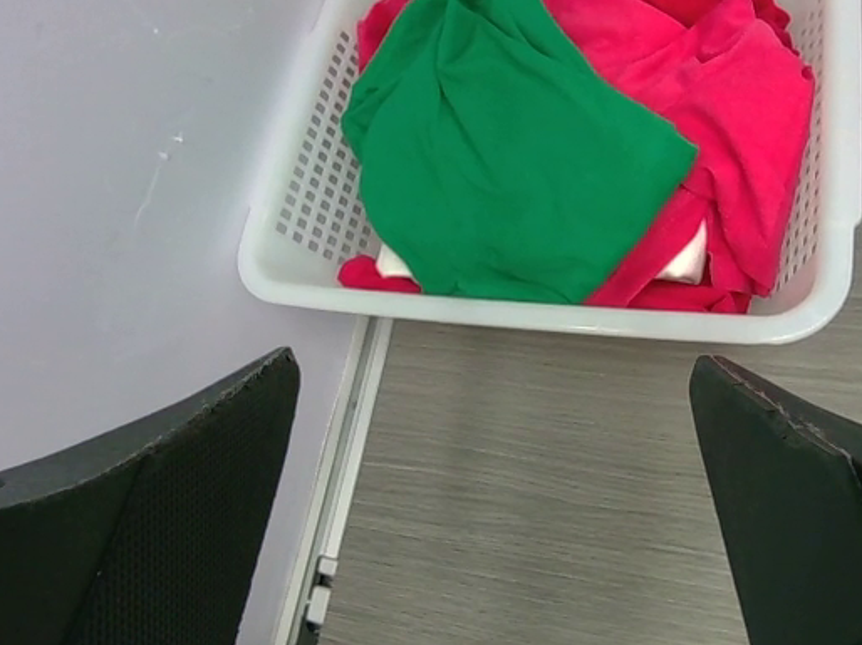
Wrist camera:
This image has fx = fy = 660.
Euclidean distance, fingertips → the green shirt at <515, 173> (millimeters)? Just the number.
235
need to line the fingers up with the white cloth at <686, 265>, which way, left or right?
right
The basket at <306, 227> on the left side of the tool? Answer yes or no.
yes
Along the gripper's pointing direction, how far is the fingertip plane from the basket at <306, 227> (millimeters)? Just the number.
233
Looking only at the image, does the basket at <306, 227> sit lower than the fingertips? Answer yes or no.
no
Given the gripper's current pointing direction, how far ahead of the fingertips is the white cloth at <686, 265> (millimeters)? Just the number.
163
